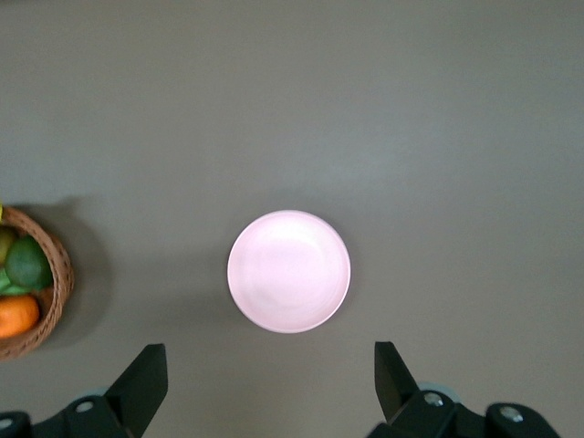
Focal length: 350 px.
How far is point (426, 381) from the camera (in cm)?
59.5
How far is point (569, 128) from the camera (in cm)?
57.0
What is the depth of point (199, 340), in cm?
60.2
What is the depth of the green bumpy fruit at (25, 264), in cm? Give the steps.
Physical size: about 8.0 cm
Opposite edges: (14, 242), (38, 289)
Size in pixels = sqrt((38 - 14)^2 + (289 - 242)^2) = 53 px
Depth = focal length * physical size / size in pixels = 350 * 8.0 / 53 = 52.8 cm
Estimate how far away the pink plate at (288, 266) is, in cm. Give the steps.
Physical size: about 19.7 cm
Opposite edges: (227, 271), (349, 271)
Size in pixels = 349 - 227 = 122 px
Depth = focal length * physical size / size in pixels = 350 * 19.7 / 122 = 56.5 cm
